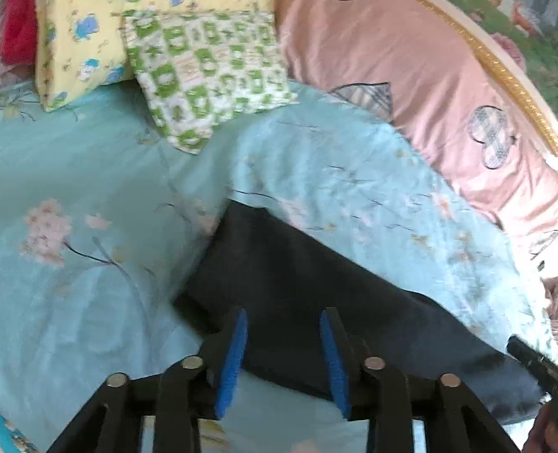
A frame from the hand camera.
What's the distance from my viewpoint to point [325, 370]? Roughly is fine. Looks like 19 cm.
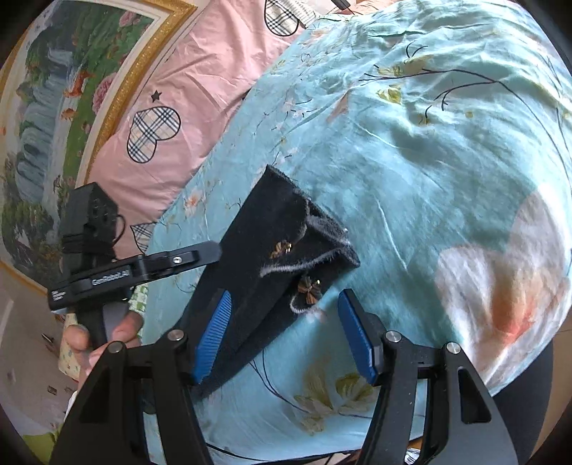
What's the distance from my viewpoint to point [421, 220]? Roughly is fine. Looks like 9 cm.
